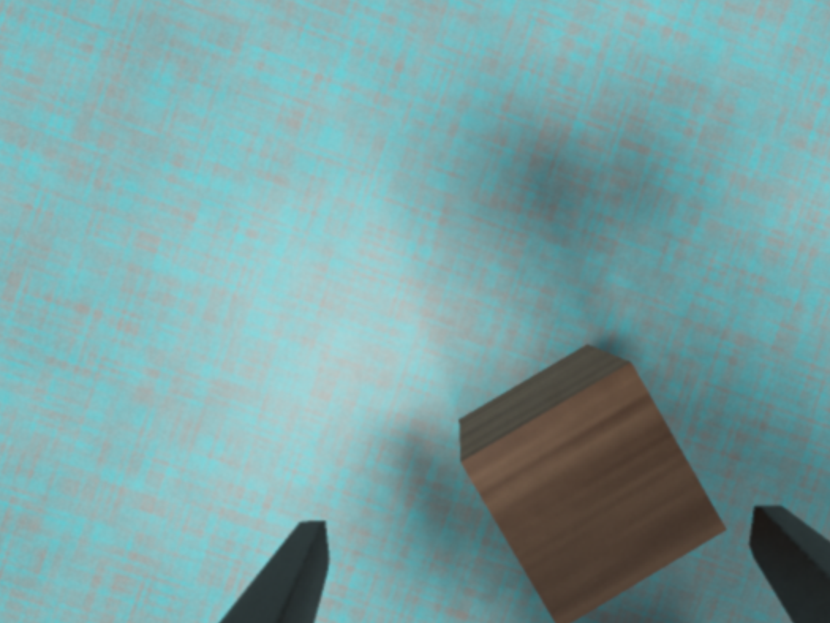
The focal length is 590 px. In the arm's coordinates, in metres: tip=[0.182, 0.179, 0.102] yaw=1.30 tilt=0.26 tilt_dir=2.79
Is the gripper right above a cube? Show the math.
Cube: at (585, 481)
Going straight down, the gripper lands at: (531, 506)
Error right in the picture ≈ 0.009 m
Error up in the picture ≈ 0.004 m
Picture right, in the arm's axes = (cos(yaw), sin(yaw)) = (cos(1.30), sin(1.30)) = (0.267, 0.964)
Picture up, in the arm's axes = (-sin(yaw), cos(yaw)) = (-0.964, 0.267)
Move = error right × picture right + error up × picture up = 0.009 × (0.267, 0.964) + 0.004 × (-0.964, 0.267) = (-0.001, 0.010) m
New position = tip + move = (0.182, 0.179) + (-0.001, 0.010) = (0.181, 0.189) m
Length of the move = √((-0.001)² + 0.010²) = 0.010 m
Lined up (within 0.02 m)? 0.010 < 0.02, so yes
